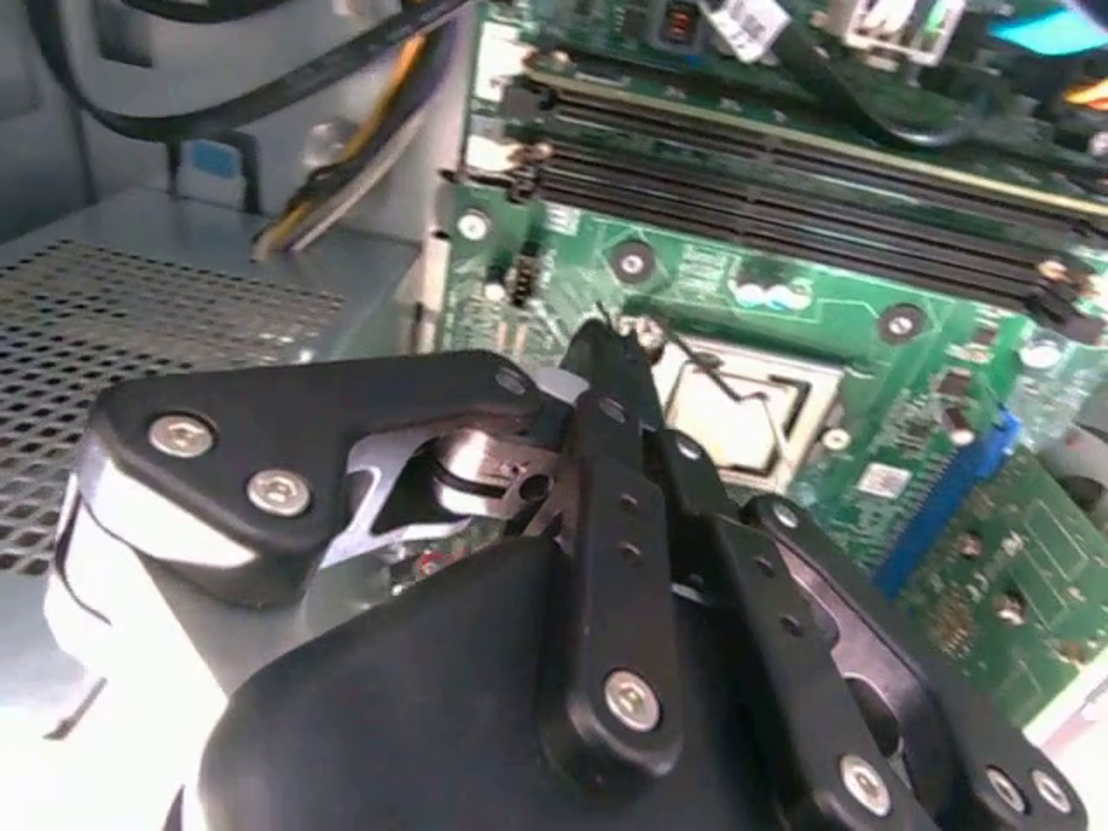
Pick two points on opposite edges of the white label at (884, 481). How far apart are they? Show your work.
Actual size: about 1.4 cm
Endpoints: (863, 476), (905, 486)
Size in pixels = sqrt((905 - 863)^2 + (486 - 476)^2) = 43 px
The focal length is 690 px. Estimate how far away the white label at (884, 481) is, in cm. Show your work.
Depth = focal length * actual size / size in pixels = 690 * 1.4 / 43 = 22.5 cm
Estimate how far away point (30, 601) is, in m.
0.086
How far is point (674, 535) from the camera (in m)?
0.108
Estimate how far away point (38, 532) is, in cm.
9.5
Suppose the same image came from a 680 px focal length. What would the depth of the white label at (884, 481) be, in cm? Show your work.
Depth = focal length * actual size / size in pixels = 680 * 1.4 / 43 = 22.1 cm
